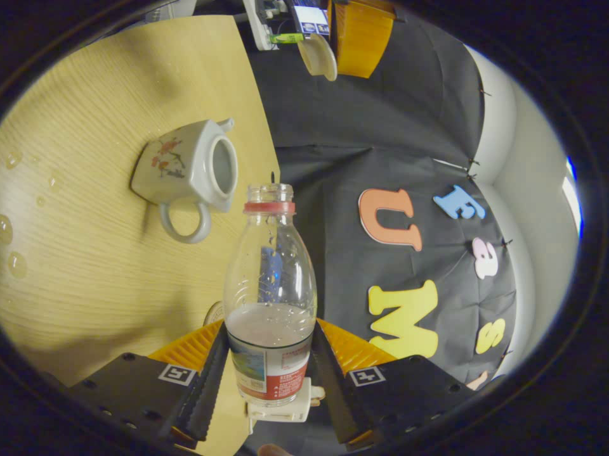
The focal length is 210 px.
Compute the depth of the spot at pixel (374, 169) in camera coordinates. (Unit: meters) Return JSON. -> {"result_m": 1.02}
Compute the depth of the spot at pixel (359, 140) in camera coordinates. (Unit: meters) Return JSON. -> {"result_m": 1.06}
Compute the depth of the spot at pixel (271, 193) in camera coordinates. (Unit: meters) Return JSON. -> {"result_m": 0.11}
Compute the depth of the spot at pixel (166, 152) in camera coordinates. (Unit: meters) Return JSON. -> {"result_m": 0.13}
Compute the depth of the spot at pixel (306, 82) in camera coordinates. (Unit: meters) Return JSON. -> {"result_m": 0.75}
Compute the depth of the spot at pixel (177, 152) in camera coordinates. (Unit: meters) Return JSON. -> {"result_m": 0.13}
